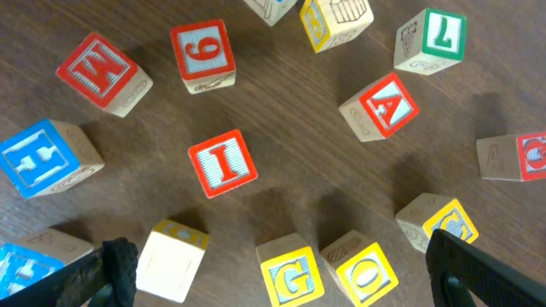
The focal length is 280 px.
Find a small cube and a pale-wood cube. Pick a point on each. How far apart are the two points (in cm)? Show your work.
Small cube: at (435, 30), depth ≈ 17.4 cm
Pale-wood cube: at (435, 212), depth ≈ 17.2 cm
Gap in the image plane ≈ 11.5 cm
Depth gap = 17.4 - 17.2 = 0.2 cm
Distance = sqrt(gap in the image plane^2 + depth gap^2) = sqrt(11.5^2 + 0.2^2) = 11.5 cm
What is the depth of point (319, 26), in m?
0.173
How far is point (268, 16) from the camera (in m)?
0.181
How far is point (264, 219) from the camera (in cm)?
18.4
